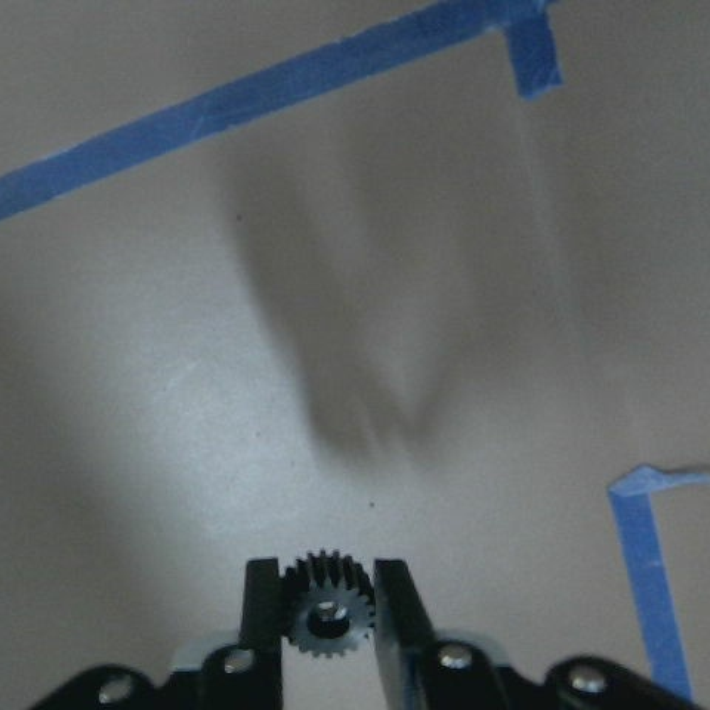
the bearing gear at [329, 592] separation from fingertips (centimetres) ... 1.6
